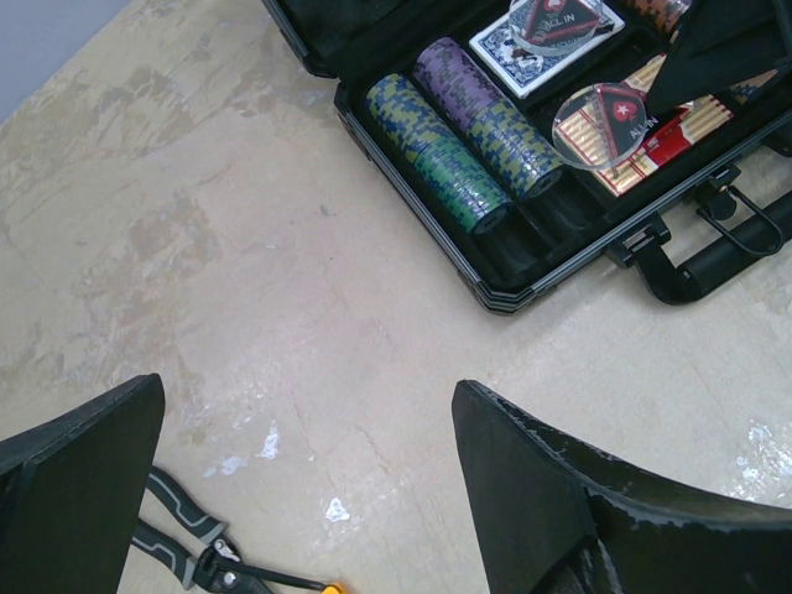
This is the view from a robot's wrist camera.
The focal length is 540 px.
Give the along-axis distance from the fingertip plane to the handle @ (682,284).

15.6 centimetres

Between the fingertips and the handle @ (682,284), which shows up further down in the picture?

the fingertips

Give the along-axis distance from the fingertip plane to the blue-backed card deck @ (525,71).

31.1 centimetres

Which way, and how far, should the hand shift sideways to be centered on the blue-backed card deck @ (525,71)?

right 15.0 centimetres

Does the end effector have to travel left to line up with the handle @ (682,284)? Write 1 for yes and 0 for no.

0

